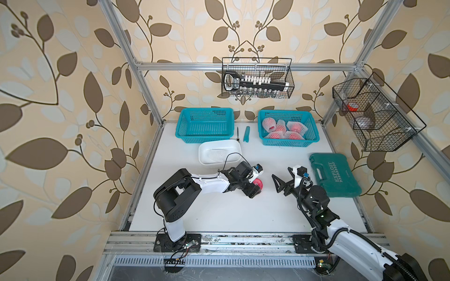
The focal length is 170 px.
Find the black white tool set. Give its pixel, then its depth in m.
(233, 80), 0.847 m
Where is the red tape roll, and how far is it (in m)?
(353, 107), 0.820 m
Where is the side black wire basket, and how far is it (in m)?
(381, 121), 0.745 m
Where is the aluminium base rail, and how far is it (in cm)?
(124, 249), 73.9 cm
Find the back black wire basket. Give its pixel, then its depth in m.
(245, 77), 0.826 m
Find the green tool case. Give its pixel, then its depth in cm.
(335, 175), 90.4 cm
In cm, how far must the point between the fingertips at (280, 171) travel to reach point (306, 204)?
17.8
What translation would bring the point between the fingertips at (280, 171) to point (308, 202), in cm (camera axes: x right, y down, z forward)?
6.1, 8.7, -15.7
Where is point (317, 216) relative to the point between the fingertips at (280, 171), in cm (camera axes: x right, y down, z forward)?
8.9, 13.7, -16.4
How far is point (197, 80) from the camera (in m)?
1.017
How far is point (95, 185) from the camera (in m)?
0.694
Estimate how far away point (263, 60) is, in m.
0.922
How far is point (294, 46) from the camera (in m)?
0.871
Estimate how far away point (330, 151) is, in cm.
107.0
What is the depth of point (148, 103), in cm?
112.0
